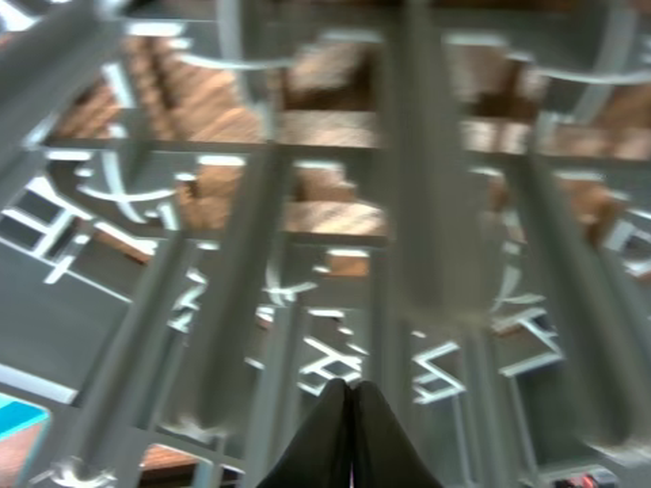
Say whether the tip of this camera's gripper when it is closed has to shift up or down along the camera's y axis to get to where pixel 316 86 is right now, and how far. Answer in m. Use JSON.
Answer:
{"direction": "up", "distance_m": 0.079}

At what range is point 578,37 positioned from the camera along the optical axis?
4.06 inches

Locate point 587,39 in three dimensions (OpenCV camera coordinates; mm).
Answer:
(64, -50, 102)

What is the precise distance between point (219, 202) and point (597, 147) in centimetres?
12.7

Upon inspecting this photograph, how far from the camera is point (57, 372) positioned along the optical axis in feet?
0.564

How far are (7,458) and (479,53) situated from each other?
52.0 centimetres

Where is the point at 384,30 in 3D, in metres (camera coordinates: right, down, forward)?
(0.014, -0.052, 0.106)

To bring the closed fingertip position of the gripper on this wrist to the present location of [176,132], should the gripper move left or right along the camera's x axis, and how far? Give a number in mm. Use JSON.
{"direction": "left", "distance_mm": 52}

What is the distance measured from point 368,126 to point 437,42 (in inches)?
1.54

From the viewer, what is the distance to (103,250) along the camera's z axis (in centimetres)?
19.4

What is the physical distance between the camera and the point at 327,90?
0.126 meters

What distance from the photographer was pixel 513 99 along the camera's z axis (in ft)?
0.397

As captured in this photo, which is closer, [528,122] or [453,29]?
[453,29]

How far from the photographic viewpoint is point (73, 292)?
0.183 meters

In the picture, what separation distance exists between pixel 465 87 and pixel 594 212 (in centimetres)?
6.7

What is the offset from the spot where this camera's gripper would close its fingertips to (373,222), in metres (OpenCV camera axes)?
(0.013, -0.042, 0.070)

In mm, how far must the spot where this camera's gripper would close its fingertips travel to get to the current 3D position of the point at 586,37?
103

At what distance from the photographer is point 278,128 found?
13.7 centimetres

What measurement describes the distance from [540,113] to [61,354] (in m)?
0.190

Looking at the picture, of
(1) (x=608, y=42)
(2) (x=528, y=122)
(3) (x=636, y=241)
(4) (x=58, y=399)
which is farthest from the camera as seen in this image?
(4) (x=58, y=399)

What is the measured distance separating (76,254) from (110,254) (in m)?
0.014

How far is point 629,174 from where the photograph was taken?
12.9 centimetres

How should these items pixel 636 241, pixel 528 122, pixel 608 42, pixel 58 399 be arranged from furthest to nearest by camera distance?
1. pixel 58 399
2. pixel 636 241
3. pixel 528 122
4. pixel 608 42

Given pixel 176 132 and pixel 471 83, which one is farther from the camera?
pixel 176 132

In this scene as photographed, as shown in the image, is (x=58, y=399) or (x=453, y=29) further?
(x=58, y=399)

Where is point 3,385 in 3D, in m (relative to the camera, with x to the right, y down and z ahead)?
(-0.111, 0.049, 0.158)

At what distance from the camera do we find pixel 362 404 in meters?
0.080
